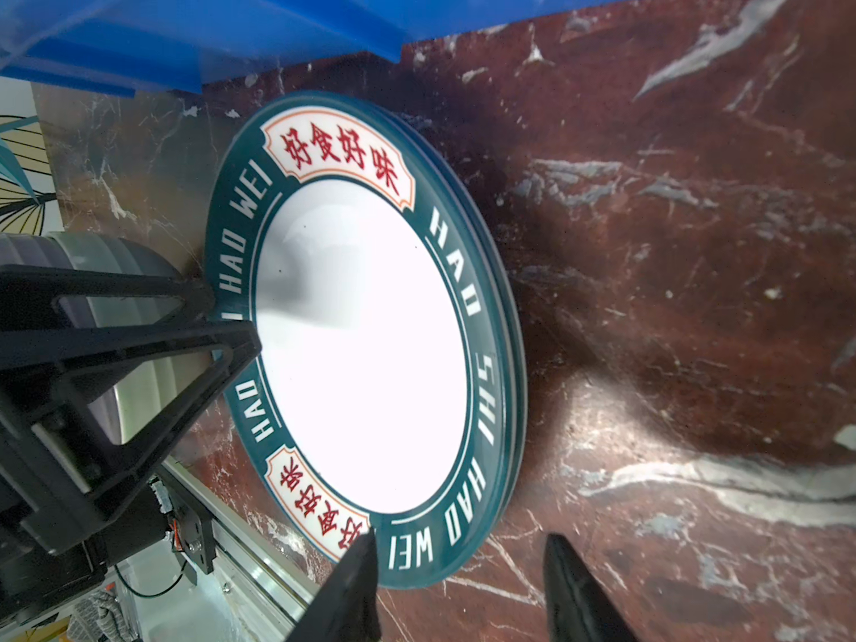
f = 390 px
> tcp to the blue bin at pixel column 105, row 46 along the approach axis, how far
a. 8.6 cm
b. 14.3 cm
b
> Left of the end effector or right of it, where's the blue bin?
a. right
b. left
b
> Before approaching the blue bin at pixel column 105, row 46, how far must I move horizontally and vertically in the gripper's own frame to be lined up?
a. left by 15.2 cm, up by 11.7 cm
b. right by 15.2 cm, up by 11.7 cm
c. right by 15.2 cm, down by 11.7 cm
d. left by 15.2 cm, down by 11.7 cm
a
